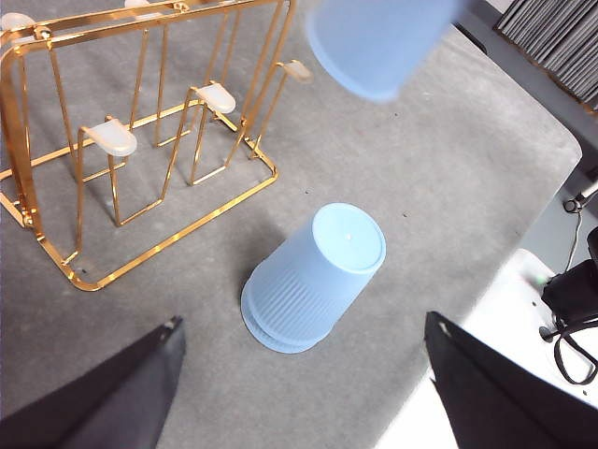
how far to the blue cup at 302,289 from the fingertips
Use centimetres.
~17.8 centimetres
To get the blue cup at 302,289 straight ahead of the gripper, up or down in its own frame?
down
